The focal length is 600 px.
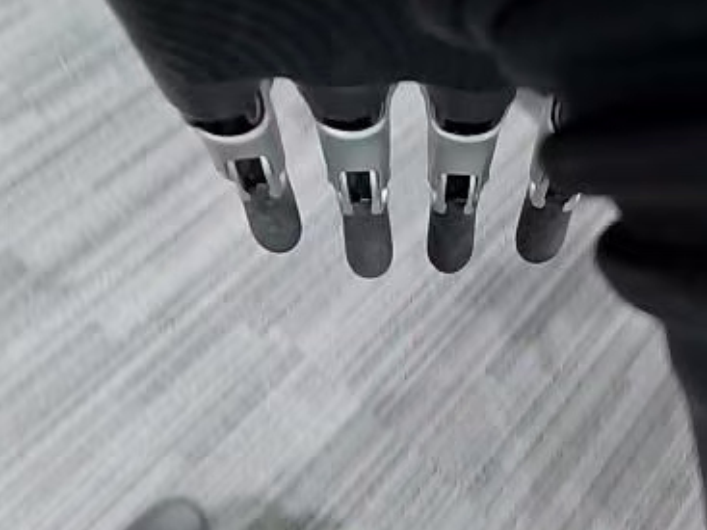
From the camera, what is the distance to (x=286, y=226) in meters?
0.168

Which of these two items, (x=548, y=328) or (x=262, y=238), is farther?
(x=548, y=328)

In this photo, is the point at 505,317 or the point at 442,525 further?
the point at 505,317

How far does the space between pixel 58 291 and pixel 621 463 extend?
0.561 m

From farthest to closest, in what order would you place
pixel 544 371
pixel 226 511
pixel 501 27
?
pixel 544 371 → pixel 226 511 → pixel 501 27

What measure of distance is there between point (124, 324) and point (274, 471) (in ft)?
0.638

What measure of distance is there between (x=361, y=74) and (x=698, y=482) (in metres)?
0.634

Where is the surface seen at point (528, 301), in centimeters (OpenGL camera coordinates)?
(18.6, -3.9, -62.5)

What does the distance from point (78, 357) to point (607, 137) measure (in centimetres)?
57.5

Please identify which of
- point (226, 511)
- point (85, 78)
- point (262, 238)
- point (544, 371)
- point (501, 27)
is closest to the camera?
point (501, 27)

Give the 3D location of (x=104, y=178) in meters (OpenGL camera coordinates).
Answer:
(-0.242, 0.082, -0.634)

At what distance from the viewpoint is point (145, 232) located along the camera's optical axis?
61.6cm

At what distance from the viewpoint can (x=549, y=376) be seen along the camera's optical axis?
1.943 feet

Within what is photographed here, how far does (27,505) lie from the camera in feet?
1.664

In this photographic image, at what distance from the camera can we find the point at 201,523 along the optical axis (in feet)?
1.686

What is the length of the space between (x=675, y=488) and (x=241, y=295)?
0.471 meters

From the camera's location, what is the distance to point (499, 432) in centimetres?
56.5

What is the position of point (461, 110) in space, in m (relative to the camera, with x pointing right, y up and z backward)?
(0.022, 0.031, -0.126)

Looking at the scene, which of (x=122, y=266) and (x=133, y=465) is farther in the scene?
(x=122, y=266)

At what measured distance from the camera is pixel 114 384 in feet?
1.818

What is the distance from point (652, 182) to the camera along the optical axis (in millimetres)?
62

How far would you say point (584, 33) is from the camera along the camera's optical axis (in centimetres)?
5.9

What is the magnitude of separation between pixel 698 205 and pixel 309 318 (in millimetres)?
546
